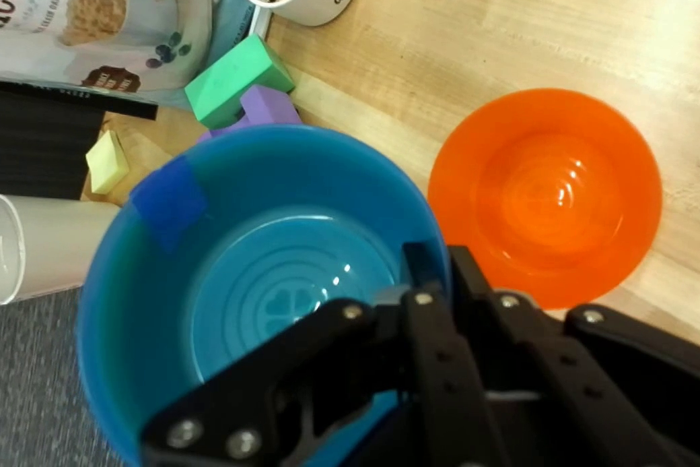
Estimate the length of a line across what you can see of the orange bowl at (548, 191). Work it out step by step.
Real size ≈ 12.2 cm
Edge pixels: (468, 115), (632, 272)
Size in the image = √((632 - 468)² + (272 - 115)²) = 227 px
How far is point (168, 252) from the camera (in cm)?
19.4
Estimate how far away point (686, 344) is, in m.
0.11
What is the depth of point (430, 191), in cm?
30.8
